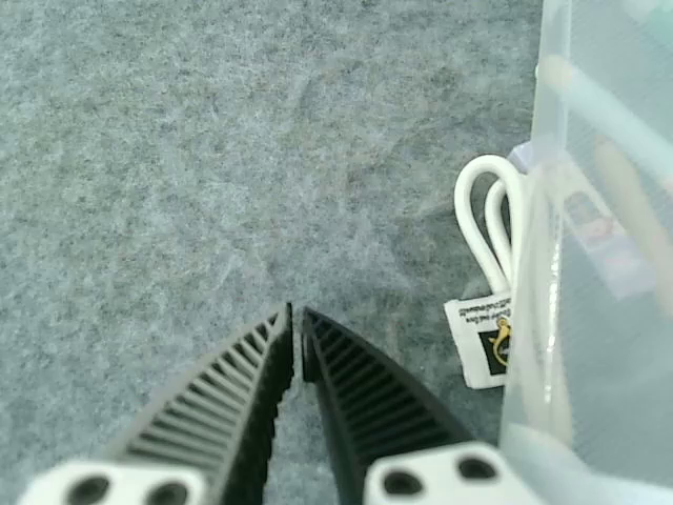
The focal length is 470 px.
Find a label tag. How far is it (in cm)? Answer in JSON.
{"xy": [480, 320], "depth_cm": 14.3}
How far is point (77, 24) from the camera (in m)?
0.207
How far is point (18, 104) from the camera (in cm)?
19.9
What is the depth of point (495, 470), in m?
0.074
